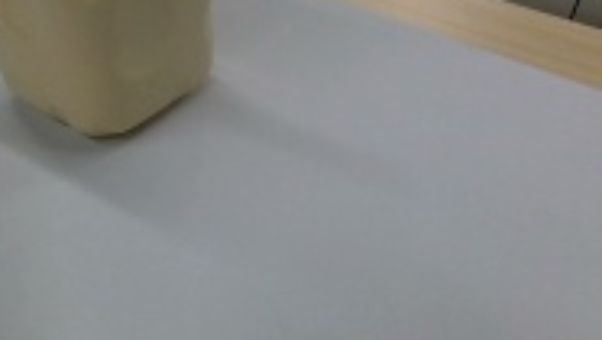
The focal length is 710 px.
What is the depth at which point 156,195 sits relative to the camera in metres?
0.278

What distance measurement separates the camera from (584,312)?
24.4 cm

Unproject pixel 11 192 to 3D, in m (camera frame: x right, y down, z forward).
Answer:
(-0.118, 0.009, 0.275)

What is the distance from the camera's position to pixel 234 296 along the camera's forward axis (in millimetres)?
241

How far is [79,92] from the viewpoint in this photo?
28.3 centimetres

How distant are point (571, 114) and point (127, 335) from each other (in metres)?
0.221

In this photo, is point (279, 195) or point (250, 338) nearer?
point (250, 338)

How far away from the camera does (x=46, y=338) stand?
223 mm

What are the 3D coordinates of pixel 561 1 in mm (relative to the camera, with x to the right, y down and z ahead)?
(502, -327, 1441)

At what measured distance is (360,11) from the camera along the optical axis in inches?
15.83

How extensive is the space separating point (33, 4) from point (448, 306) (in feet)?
0.620

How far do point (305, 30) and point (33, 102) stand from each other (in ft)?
0.491

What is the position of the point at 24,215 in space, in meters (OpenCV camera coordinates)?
(-0.109, 0.018, 0.266)

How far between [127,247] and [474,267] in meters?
0.125

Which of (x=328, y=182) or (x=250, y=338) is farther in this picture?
(x=328, y=182)

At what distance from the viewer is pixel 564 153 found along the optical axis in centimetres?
30.9

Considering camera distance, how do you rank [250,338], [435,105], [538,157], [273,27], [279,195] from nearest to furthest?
[250,338] → [279,195] → [538,157] → [435,105] → [273,27]

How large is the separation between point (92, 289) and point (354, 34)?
209mm

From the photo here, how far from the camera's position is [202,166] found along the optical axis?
29.4cm

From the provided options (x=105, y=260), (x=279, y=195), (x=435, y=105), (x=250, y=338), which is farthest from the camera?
(x=435, y=105)

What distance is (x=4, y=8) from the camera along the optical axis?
0.911ft

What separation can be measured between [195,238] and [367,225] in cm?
6.5
